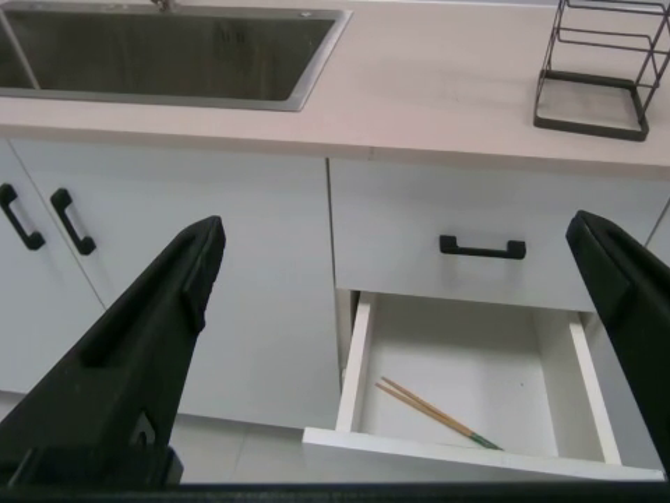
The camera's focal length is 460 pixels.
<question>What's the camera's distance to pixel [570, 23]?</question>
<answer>82.2 cm</answer>
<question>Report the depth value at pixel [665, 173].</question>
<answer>43.6 cm</answer>
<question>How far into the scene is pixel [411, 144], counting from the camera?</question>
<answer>47.2 cm</answer>
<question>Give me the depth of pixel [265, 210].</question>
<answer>57.2 cm</answer>
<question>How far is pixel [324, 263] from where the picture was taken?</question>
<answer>61.3 cm</answer>
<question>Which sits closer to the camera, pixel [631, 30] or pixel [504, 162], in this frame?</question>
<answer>pixel [504, 162]</answer>
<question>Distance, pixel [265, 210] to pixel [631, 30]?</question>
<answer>74.4 cm</answer>
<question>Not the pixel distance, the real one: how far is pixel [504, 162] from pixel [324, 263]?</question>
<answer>26.6 cm</answer>
